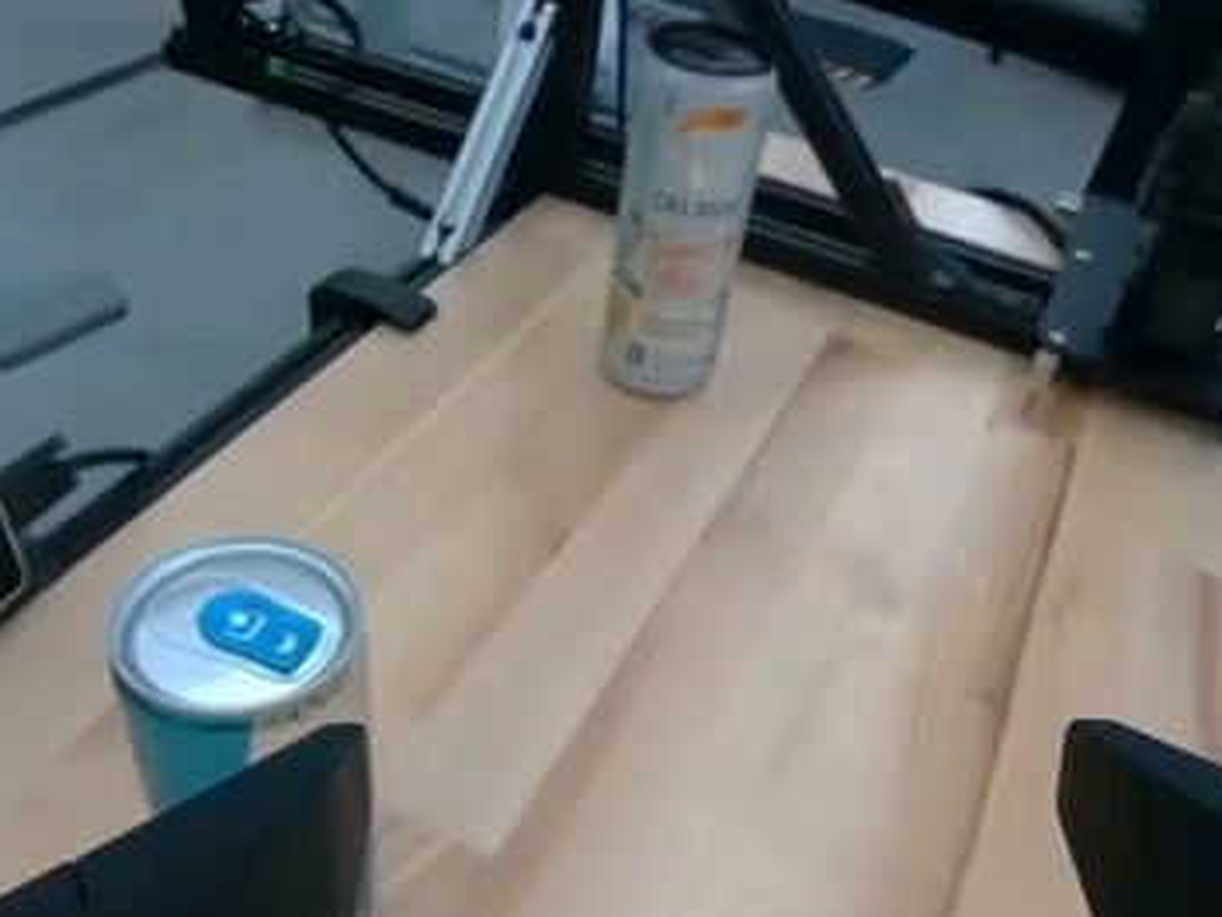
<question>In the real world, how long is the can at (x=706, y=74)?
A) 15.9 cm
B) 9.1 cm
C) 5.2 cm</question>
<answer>A</answer>
